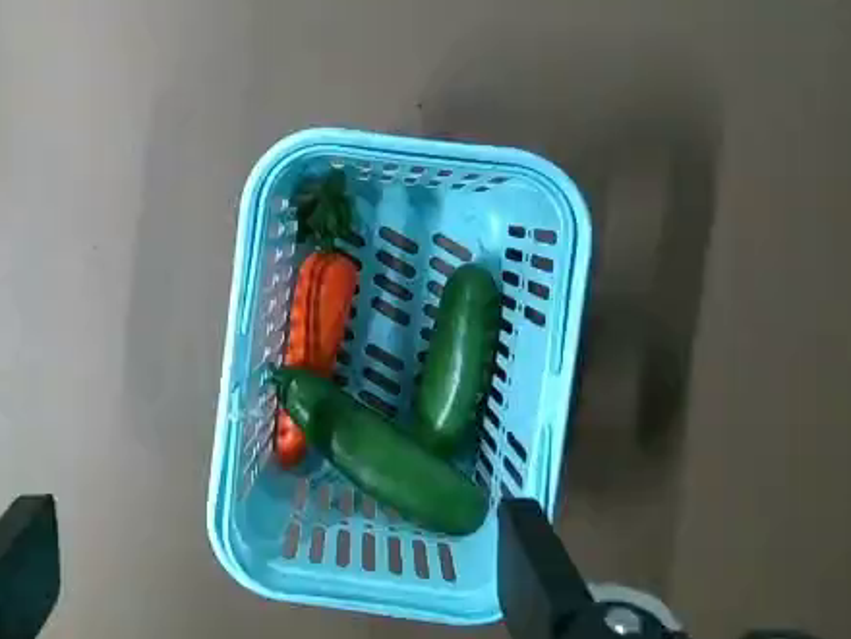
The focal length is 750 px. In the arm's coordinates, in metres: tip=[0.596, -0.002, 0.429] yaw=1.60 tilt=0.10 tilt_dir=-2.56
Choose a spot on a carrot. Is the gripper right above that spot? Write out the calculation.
Carrot: pixel (318, 314)
Going straight down, the gripper lands at: (342, 301)
Offset right in the image ≈ -0.018 m
Offset up in the image ≈ -0.009 m
Image right, in the arm's axes = (cos(yaw), sin(yaw)) = (cos(1.60), sin(1.60)) = (-0.029, 1.000)
Image up, in the arm's axes = (-sin(yaw), cos(yaw)) = (-1.000, -0.029)
Move = offset right × image right + offset up × image up = -0.018 × (-0.029, 1.000) + (-0.009) × (-1.000, -0.029) = (0.010, -0.018) m
Target = tip + move = (0.596, -0.002) + (0.010, -0.018) = (0.606, -0.020) m
Distance to move = √(0.010² + (-0.018)²) = 0.021 m
Lined up (within 0.02 m)? 0.021 ≥ 0.02, so no
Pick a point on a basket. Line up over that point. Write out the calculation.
Basket: pixel (409, 152)
Going straight down, the gripper lands at: (342, 301)
Offset right in the image ≈ 0.041 m
Offset up in the image ≈ 0.097 m
Image right, in the arm's axes = (cos(yaw), sin(yaw)) = (cos(1.60), sin(1.60)) = (-0.029, 1.000)
Image up, in the arm's axes = (-sin(yaw), cos(yaw)) = (-1.000, -0.029)
Move = offset right × image right + offset up × image up = 0.041 × (-0.029, 1.000) + 0.097 × (-1.000, -0.029) = (-0.098, 0.038) m
Target = tip + move = (0.596, -0.002) + (-0.098, 0.038) = (0.498, 0.036) m
Distance to move = √((-0.098)² + 0.038²) = 0.105 m
Already lined up (within 0.02 m)? 0.105 ≥ 0.02, so no
